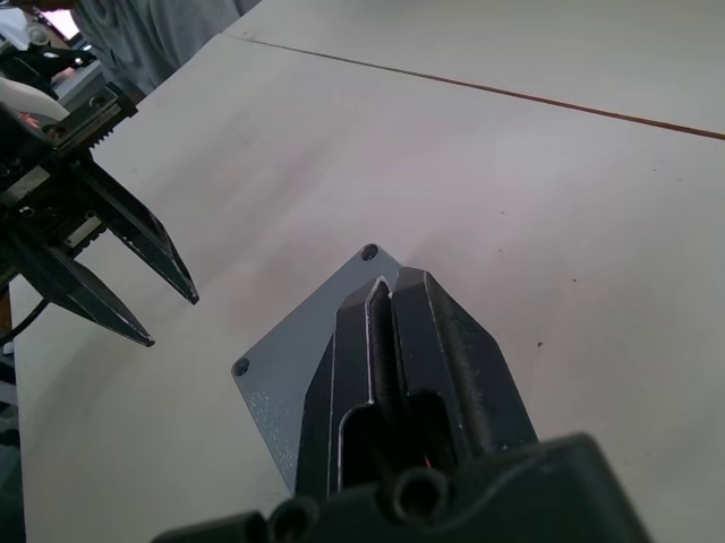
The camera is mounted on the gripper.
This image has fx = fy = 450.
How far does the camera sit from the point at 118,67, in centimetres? 96.9
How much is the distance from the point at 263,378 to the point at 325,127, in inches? 9.7
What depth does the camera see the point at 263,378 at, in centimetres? 14.3
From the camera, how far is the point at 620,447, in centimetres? 14.4
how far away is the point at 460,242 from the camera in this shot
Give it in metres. 0.214
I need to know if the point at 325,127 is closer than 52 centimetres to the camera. yes
